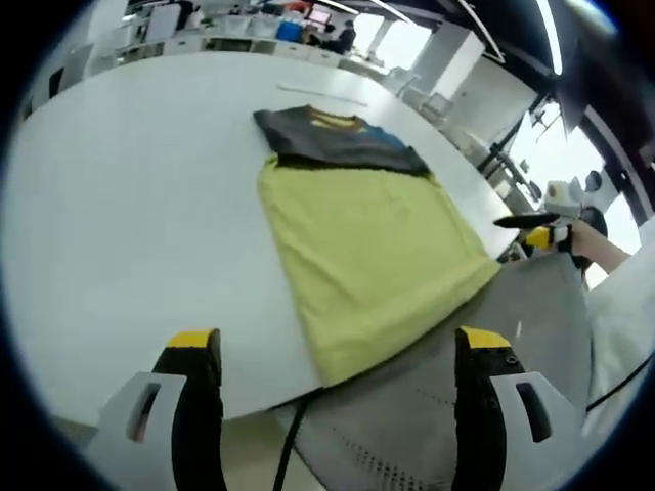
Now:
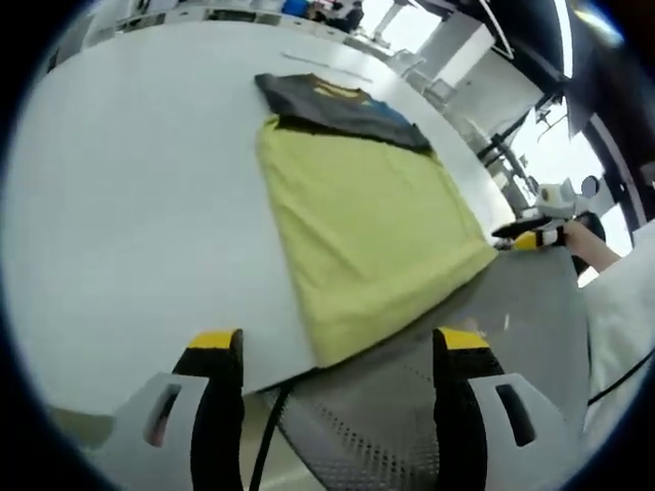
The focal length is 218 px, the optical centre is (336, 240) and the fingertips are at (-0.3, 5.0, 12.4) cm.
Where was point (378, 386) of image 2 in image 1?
[381, 402]
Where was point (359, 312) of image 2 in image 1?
[360, 336]
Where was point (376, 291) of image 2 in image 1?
[376, 315]
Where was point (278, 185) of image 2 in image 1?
[280, 225]
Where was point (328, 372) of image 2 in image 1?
[332, 391]
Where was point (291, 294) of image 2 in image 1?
[295, 323]
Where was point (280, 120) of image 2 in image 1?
[280, 159]
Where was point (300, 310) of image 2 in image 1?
[304, 337]
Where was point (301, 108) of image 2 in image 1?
[298, 145]
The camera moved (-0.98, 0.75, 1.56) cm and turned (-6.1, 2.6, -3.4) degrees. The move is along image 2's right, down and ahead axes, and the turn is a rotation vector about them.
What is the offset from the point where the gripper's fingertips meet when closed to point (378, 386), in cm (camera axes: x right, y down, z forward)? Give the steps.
Same point in image 1: (381, 402)
Lens distortion: significant, but it mostly cancels in the depth
Without the rotation = (381, 402) rotated by (6.1, -2.6, 3.4) degrees = (360, 369)
Parallax in x = 360 - 378 = -18 px
Pixels from centre = 360 - 336 = 24 px
Depth = (focal length · move right - pixels from centre · move ahead) / parallax = (218 · (-0.98) - 24 · 1.56) / (-18) = (-213.64 - 37.44) / (-18) = -251.08 / (-18) = 13.9 cm
Right of the camera ≈ 3.2 cm
Down from the camera ≈ 11.3 cm
From the fingertips = (right, down, depth) - fingertips = (3.2, 11.3, 13.9) - (-0.3, 5.0, 12.4) = (3.5, 6.3, 1.5) cm
Would closing now pinch that exact spot? no
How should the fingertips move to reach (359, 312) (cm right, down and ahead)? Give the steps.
Same point in image 1: (360, 336)
Lens distortion: small
Without the rotation = (360, 336) rotated by (6.1, -2.6, 3.4) degrees = (344, 310)
Parallax in x = 344 - 359 = -15 px
Pixels from centre = 344 - 336 = 8 px
Depth = (focal length · move right - pixels from centre · move ahead) / parallax = (218 · (-0.98) - 8 · 1.56) / (-15) = (-213.64 - 12.48) / (-15) = -226.12 / (-15) = 15.1 cm
Right of the camera ≈ 1.7 cm
Down from the camera ≈ 5.2 cm
From the fingertips = (right, down, depth) - fingertips = (1.7, 5.2, 15.1) - (-0.3, 5.0, 12.4) = (2.0, 0.2, 2.7) cm
Would closing now pinch that exact spot? no
